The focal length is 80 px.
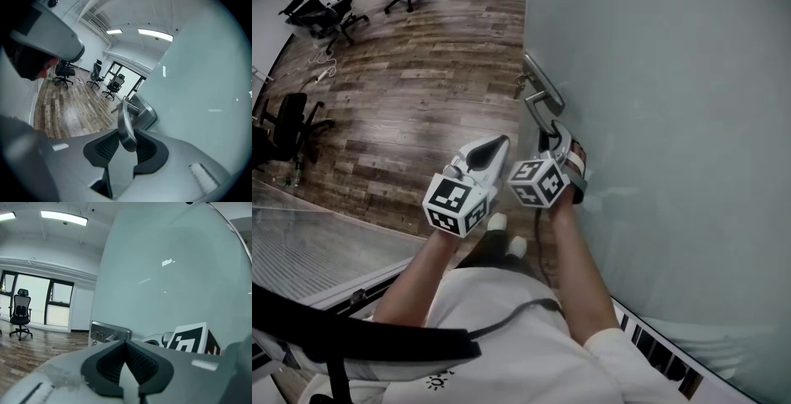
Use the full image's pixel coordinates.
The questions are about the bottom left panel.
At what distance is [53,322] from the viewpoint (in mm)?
2172

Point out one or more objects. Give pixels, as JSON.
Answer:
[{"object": "office chairs", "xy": [20, 313]}]

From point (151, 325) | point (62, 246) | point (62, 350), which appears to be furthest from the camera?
point (62, 246)

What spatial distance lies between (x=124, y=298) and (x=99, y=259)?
3144 millimetres

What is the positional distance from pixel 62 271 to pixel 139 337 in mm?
3110

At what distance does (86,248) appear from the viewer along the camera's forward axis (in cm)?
239.1

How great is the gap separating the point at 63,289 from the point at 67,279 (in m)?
0.439

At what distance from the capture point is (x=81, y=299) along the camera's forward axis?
2.519 metres

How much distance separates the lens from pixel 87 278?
8.236 ft

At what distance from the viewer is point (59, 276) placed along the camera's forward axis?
211.8 cm

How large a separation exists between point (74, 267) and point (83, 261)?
374 millimetres

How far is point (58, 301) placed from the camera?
231.1 centimetres

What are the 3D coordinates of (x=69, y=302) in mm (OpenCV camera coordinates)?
(-2176, -27, 2510)

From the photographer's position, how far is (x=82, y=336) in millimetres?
2172

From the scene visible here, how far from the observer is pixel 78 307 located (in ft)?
8.119

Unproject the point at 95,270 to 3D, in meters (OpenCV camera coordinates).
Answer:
(-1.167, -1.253, 2.620)

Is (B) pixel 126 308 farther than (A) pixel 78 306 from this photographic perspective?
No

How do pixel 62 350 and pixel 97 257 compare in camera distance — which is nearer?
pixel 62 350
